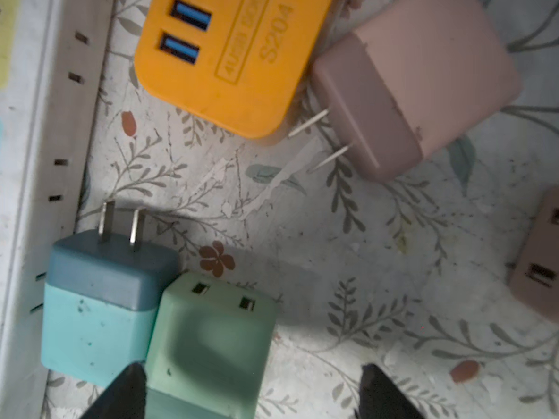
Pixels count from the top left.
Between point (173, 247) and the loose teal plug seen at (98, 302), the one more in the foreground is the loose teal plug seen at (98, 302).
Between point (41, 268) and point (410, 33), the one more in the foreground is point (410, 33).
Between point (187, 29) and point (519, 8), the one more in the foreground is point (187, 29).
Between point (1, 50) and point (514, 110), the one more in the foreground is point (1, 50).
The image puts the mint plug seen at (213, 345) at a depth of 4.2 inches.
